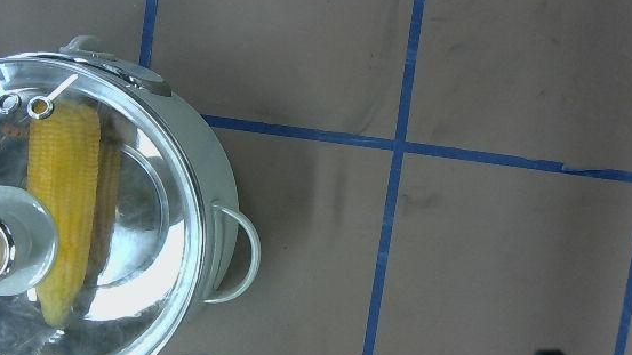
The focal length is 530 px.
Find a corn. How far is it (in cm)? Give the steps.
Pixel: (63, 139)
Endpoints: (54, 325), (66, 102)
Size in pixels = √((66 - 54)² + (325 - 102)²) = 223 px
Actual size ≈ 17.7 cm
Distance from the camera = focal length × actual size / size in pixels = 530 × 17.7 / 223 = 42.1 cm
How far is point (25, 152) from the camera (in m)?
0.42
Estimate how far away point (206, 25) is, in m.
0.48
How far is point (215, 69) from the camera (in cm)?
48.3
